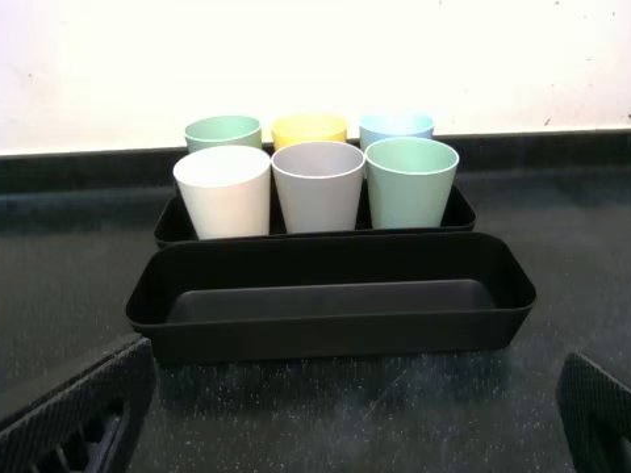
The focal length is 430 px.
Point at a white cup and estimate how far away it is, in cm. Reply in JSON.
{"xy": [235, 188], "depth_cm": 32.6}
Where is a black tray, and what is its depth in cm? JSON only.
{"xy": [285, 297], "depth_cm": 34.6}
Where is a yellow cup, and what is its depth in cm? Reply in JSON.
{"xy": [318, 124], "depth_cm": 47.4}
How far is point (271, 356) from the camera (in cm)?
29.2
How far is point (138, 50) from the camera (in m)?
0.459
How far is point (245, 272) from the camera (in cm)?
34.7
